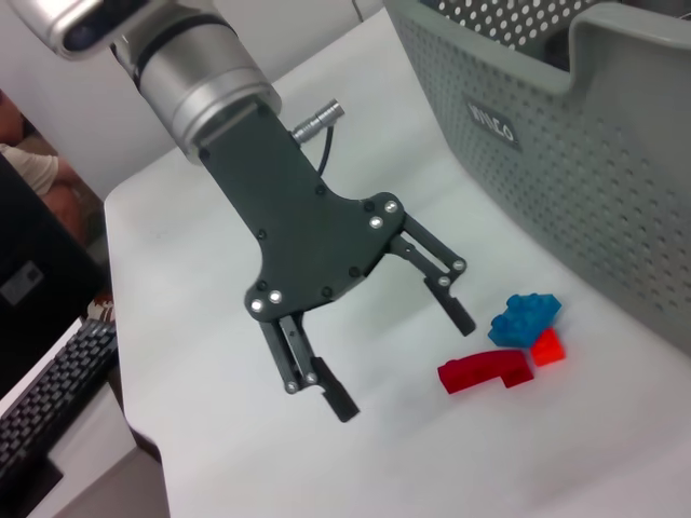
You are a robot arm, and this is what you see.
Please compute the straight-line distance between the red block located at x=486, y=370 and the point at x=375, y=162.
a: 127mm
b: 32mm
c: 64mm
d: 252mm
d
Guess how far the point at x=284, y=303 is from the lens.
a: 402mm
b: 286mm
b
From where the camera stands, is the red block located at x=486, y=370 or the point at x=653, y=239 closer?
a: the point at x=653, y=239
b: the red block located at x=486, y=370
a
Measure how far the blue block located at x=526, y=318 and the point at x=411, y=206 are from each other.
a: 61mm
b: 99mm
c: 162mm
c
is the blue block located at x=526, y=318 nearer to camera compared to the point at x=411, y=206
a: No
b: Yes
b
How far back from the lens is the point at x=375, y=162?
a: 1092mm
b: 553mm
b
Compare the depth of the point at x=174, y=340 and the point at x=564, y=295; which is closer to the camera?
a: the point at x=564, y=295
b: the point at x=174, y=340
a
